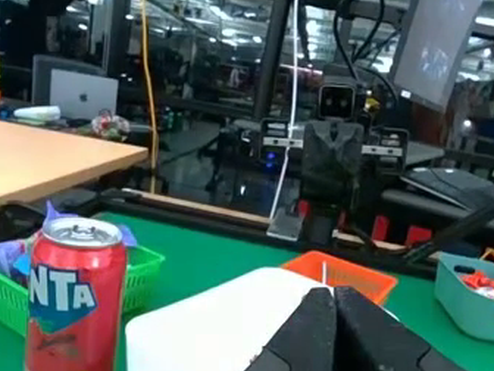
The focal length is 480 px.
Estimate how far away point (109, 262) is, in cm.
32.9
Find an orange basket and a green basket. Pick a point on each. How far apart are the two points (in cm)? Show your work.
Orange basket: pixel (346, 274), depth ≈ 58.8 cm
Green basket: pixel (482, 315), depth ≈ 56.6 cm
Difference across the image ≈ 16.7 cm
Depth difference = 58.8 − 56.6 = 2.2 cm
Straight-line distance = √(difference across the image² + depth difference²) = √(16.7² + 2.2²) = 16.8 cm
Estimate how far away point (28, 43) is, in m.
3.39
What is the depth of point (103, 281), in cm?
32.7
